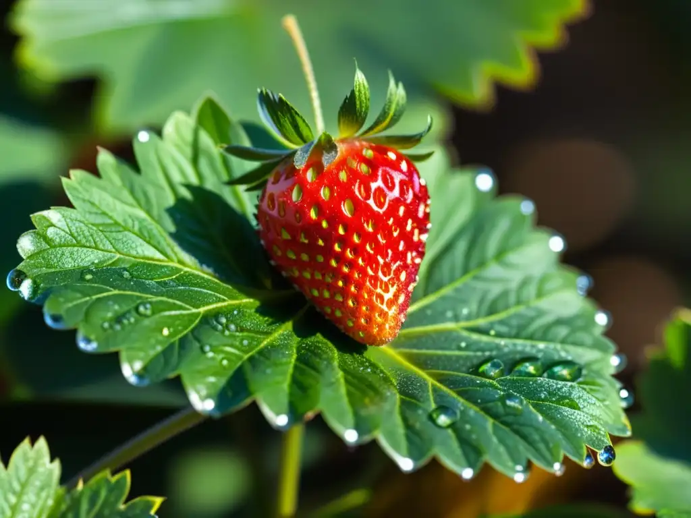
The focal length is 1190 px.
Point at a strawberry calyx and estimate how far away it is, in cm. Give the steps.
Position in the image: (325, 142)
Edge pixels: (224, 150), (429, 117)
Size in the image = √((429 − 224)² + (150 − 117)²) = 208 px
Physical size ≈ 3.1 cm
Distance from the camera = focal length × physical size ÷ size in the image = 1190 × 3.1 ÷ 208 = 17.7 cm
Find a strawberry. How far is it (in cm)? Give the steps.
Position in the image: (343, 210)
Edge pixels: (310, 78), (378, 343)
Size in the image = √((378 − 310)² + (343 − 78)²) = 274 px
Physical size ≈ 4.0 cm
Distance from the camera = focal length × physical size ÷ size in the image = 1190 × 4.0 ÷ 274 = 17.4 cm
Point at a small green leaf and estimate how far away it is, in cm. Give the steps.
Position in the image: (298, 350)
Edge pixels: (21, 238), (617, 387)
Size in the image = √((617 − 21)² + (387 − 238)²) = 614 px
Physical size ≈ 8.9 cm
Distance from the camera = focal length × physical size ÷ size in the image = 1190 × 8.9 ÷ 614 = 17.2 cm
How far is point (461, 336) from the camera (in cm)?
18.9
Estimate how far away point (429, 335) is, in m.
0.189
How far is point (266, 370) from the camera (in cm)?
15.9
